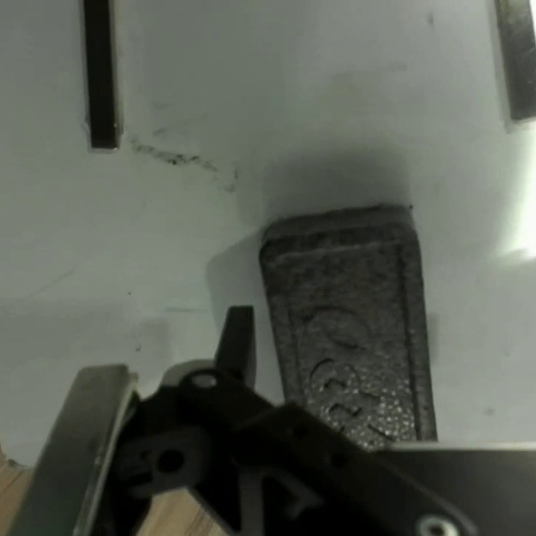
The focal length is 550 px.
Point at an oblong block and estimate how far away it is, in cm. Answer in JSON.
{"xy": [347, 304], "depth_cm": 18.0}
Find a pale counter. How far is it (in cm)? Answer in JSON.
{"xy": [56, 224], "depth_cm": 20.6}
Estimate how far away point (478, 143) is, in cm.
18.1
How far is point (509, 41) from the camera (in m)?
0.172
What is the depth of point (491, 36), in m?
0.172
